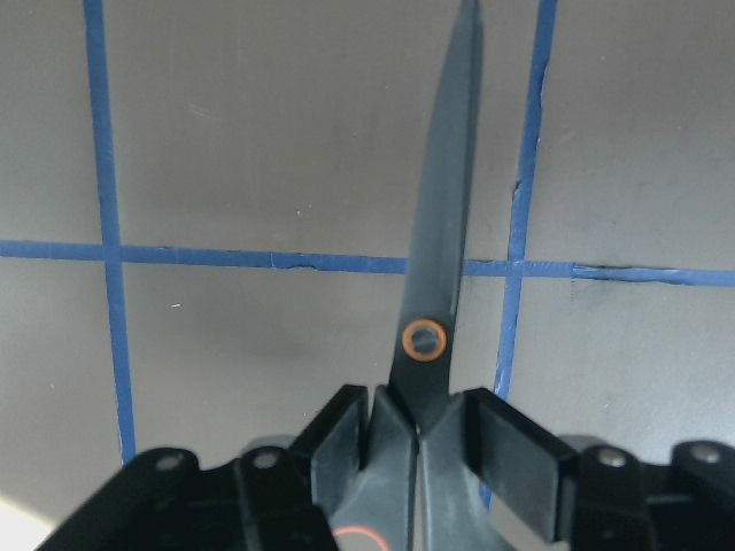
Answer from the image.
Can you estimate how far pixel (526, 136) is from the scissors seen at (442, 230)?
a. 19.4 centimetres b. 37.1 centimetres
a.
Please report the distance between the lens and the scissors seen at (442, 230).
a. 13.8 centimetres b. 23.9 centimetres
a.
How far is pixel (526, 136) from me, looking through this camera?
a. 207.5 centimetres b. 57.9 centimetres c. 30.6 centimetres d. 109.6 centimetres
c.
